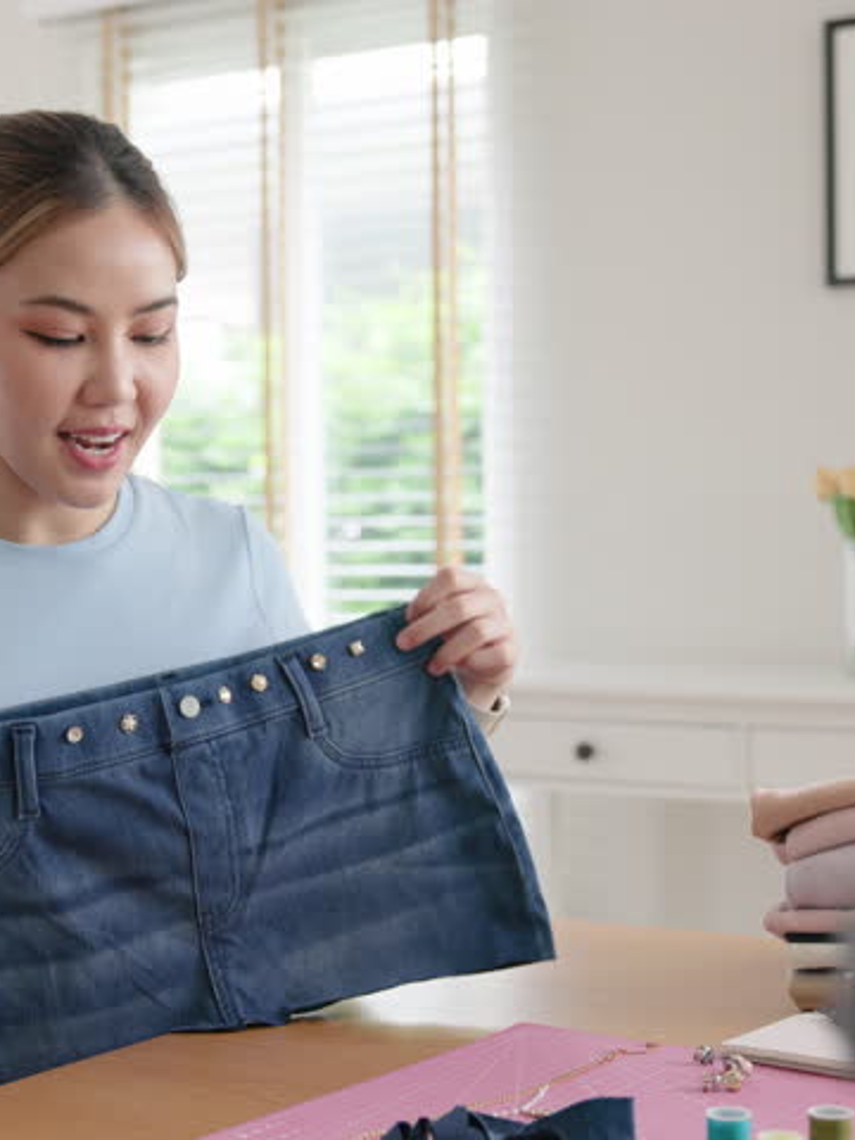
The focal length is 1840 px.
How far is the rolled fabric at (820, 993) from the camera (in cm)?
138.2
